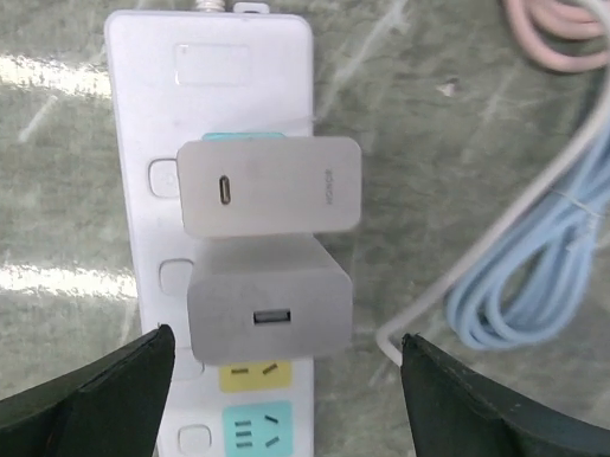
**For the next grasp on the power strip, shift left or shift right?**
In this image, the power strip sits on the gripper's left.

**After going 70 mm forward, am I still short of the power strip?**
yes

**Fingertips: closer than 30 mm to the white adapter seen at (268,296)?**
yes

